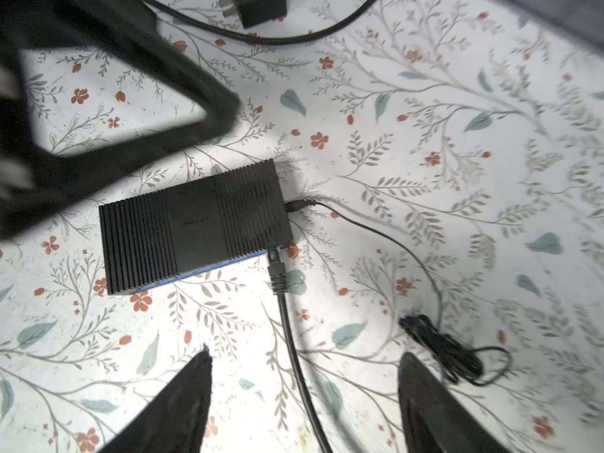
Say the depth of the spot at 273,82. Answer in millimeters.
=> 251
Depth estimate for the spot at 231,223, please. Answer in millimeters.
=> 199
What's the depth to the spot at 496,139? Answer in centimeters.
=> 23.9
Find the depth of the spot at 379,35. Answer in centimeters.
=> 26.1
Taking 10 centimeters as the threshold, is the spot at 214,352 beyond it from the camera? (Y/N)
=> Y.
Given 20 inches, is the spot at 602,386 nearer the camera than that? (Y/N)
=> Y.
